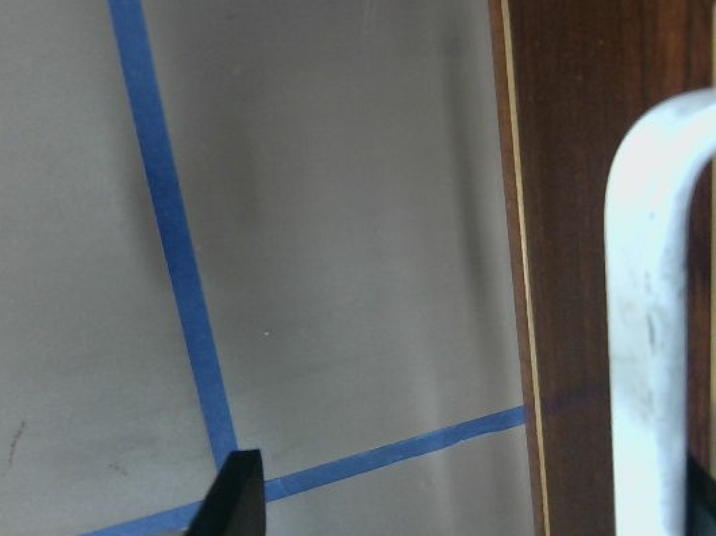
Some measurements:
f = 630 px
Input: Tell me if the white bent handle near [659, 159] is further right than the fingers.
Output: yes
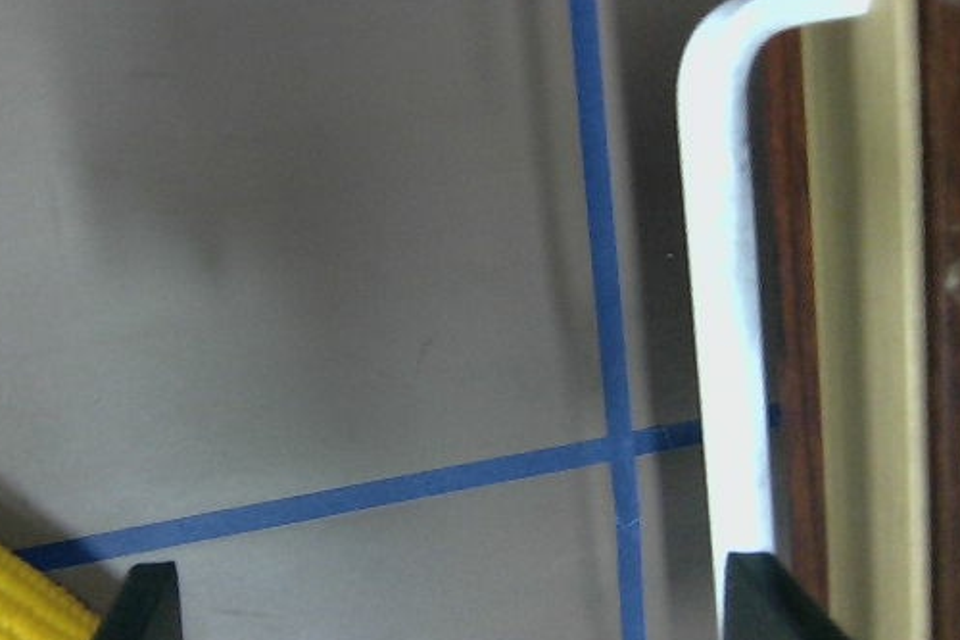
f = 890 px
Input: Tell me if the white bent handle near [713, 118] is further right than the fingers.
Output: yes
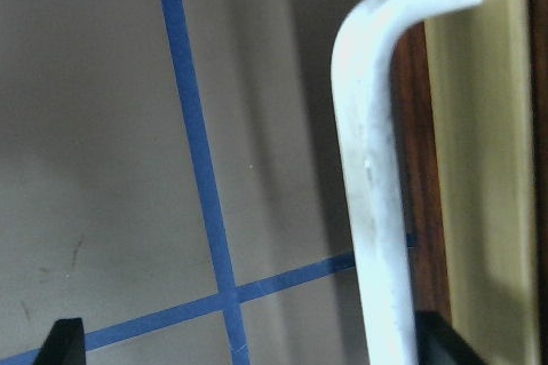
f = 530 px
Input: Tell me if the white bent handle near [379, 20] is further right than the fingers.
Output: yes
